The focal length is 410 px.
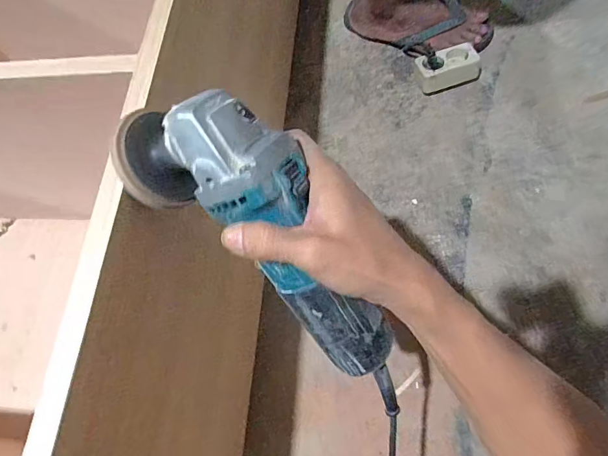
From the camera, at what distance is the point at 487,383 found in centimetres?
27.3

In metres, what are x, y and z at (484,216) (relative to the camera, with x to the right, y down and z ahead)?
(0.299, -0.020, 0.665)

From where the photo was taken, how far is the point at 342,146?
0.736 m

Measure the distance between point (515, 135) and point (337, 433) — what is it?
562 mm

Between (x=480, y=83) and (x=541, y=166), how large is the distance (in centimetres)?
19.0

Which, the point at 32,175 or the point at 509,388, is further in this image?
the point at 32,175

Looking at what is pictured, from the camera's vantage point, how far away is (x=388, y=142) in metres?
0.726

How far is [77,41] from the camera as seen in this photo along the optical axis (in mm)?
735

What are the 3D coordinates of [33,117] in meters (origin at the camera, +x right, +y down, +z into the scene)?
(-0.454, -0.186, 0.726)

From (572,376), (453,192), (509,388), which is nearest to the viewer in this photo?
(509,388)

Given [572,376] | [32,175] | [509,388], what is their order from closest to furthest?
[509,388] < [572,376] < [32,175]

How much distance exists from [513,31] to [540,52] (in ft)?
0.217

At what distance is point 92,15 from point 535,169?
0.795 meters

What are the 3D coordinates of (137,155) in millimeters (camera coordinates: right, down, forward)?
(-121, -53, 310)

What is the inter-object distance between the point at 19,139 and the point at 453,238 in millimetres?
749

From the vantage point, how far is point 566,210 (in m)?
0.637

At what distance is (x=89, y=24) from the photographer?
0.731 metres

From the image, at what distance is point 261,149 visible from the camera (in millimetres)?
265

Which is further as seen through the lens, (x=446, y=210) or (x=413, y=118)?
(x=413, y=118)

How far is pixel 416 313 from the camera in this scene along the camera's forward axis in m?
0.278

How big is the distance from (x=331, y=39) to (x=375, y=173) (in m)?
0.316

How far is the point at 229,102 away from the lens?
0.918 ft

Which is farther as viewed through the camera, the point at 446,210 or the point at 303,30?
the point at 303,30
